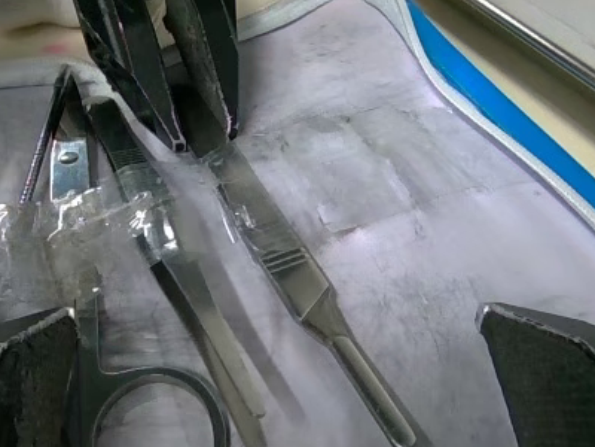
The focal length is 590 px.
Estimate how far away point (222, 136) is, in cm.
14.1
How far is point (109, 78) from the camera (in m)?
0.148
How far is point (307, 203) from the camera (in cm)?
12.7
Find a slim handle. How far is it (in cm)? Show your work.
Pixel: (381, 400)
Edge pixels: (338, 336), (412, 446)
Apparent span = √((412 - 338)² + (446 - 336)²) = 133 px
True span ≈ 2.3 cm
Distance from the camera = focal length × true span / apparent span = 590 × 2.3 / 133 = 10.2 cm
